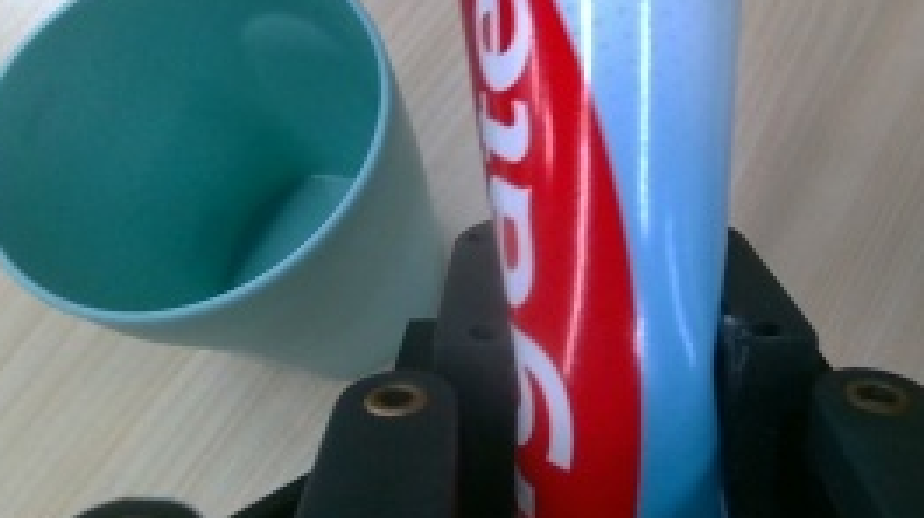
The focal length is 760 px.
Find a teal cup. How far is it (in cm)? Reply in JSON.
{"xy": [183, 134], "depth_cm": 20.7}
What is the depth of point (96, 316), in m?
0.136
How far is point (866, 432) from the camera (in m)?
0.067
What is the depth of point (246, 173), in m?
0.235
